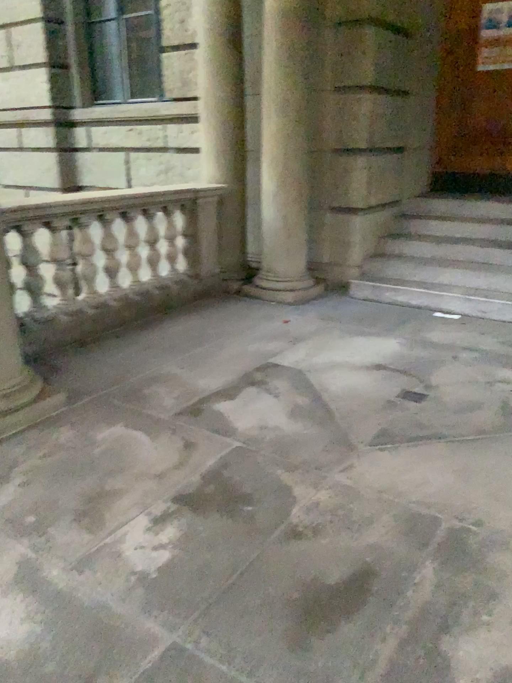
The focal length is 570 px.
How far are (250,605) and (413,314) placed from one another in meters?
3.30

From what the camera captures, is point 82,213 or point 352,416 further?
point 82,213

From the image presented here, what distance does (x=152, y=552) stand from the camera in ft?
6.56

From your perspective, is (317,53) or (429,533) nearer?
(429,533)

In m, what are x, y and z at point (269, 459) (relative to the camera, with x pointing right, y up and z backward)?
(0.07, -0.58, -2.61)

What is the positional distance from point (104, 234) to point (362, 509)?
297 centimetres

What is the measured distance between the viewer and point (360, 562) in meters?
1.94

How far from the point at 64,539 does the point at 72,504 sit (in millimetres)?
213

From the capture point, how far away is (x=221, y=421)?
296 centimetres

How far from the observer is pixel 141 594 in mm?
1812

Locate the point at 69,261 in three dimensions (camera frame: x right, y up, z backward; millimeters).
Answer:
(-1333, 521, -4066)

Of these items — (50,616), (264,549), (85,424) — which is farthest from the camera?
(85,424)

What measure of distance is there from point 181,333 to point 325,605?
274 cm

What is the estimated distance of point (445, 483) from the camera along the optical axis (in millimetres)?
2408

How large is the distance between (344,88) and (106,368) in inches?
128

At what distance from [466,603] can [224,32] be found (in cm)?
463

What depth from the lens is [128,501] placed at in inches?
90.0

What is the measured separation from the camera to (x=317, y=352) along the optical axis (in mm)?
3895

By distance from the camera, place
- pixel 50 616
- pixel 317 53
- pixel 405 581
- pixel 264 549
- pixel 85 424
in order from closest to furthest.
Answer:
pixel 50 616 → pixel 405 581 → pixel 264 549 → pixel 85 424 → pixel 317 53

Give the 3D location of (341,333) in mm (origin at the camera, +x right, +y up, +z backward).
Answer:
(649, 4, -4246)

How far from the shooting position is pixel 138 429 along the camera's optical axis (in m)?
2.86

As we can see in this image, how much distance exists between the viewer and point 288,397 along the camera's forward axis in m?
3.24

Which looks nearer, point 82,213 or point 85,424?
point 85,424
